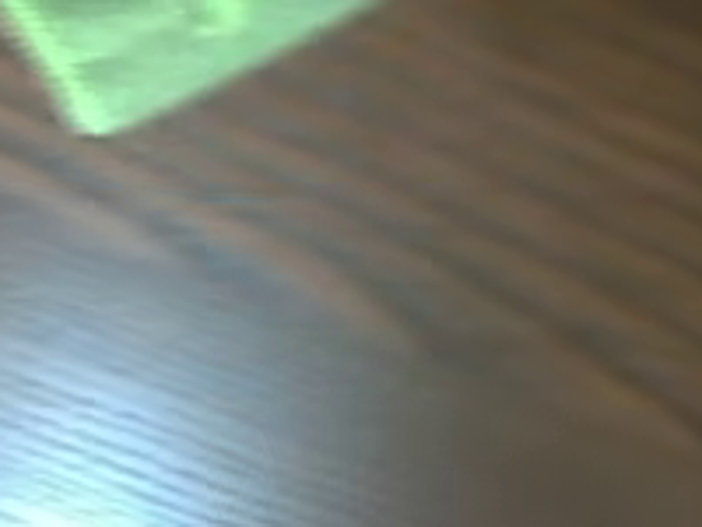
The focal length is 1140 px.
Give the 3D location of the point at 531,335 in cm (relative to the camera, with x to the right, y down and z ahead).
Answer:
(4.3, 1.7, 27.1)

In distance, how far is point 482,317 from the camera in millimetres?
271

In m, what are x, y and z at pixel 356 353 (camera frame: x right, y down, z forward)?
(0.002, 0.020, 0.273)

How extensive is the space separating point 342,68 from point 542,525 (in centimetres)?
11.9

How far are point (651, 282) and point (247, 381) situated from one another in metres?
0.098

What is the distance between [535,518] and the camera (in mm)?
280

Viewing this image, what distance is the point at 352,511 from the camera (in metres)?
0.279

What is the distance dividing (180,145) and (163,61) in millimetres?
25

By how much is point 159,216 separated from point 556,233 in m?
0.092

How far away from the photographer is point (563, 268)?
268 mm

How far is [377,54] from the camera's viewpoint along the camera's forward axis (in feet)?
0.853

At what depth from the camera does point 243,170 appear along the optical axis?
0.266 meters

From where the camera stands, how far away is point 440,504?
0.915 feet

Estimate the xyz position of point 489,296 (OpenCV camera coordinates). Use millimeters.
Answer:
(33, 7, 270)

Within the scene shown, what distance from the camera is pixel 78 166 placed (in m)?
0.266

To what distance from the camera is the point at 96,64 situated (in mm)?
249
